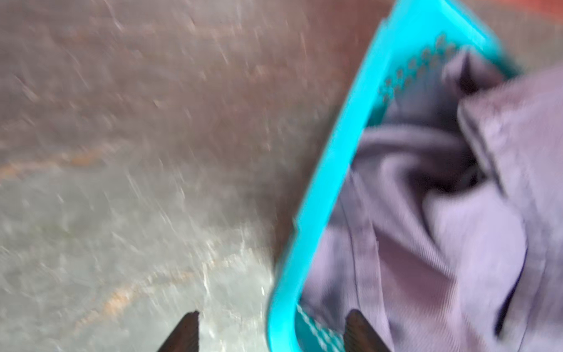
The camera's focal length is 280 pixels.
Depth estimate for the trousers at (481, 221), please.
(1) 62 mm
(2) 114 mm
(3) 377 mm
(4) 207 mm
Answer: 4
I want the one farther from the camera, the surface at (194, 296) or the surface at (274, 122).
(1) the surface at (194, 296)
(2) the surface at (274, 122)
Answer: 2
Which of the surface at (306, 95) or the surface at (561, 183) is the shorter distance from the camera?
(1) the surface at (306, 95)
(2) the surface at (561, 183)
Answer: 2
